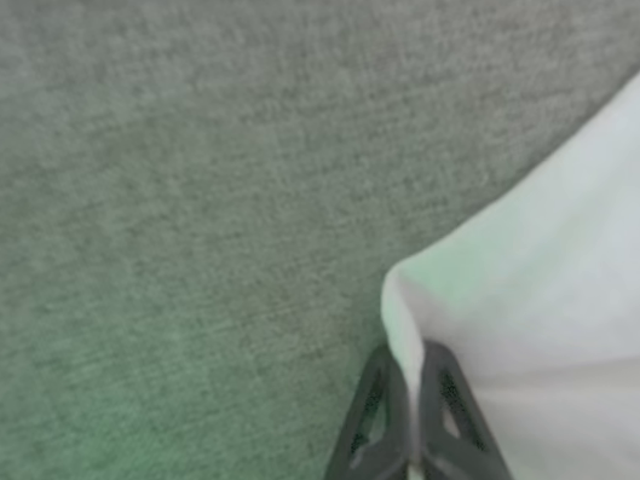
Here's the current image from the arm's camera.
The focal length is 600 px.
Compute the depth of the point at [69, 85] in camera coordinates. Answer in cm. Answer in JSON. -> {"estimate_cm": 10.7}
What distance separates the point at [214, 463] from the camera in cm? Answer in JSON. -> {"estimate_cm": 10.9}
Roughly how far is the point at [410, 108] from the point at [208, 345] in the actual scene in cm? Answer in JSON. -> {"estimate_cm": 5.4}
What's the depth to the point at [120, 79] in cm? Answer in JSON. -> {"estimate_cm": 10.7}
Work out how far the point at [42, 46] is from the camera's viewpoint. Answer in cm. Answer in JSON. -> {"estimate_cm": 10.7}
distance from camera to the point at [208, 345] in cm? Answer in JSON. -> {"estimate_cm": 10.8}
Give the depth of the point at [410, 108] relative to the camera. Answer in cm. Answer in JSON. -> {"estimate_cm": 10.3}
